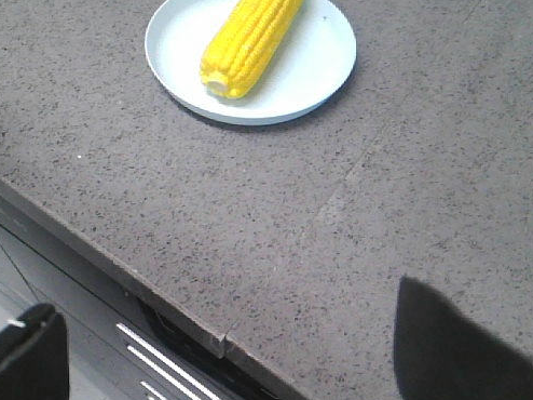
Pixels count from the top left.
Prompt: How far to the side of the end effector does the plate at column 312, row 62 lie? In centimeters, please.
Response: 7.3 to the right

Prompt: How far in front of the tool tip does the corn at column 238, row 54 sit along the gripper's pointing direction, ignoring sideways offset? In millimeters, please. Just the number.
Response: 332

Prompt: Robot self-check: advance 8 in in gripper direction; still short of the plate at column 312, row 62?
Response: yes

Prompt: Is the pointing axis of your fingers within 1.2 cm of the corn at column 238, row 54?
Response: no

